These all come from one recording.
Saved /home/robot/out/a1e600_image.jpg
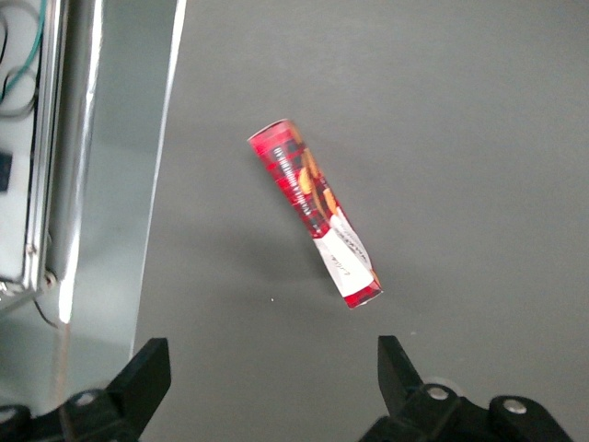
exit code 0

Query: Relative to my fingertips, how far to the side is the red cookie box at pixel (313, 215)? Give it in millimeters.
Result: 30 mm right
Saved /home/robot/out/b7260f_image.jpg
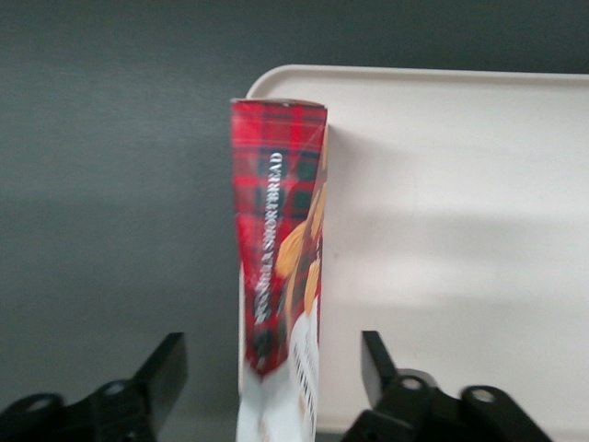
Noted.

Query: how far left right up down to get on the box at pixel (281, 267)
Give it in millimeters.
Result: 5 mm right, then 36 mm up
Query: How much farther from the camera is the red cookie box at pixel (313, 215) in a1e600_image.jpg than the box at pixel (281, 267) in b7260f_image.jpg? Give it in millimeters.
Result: 208 mm
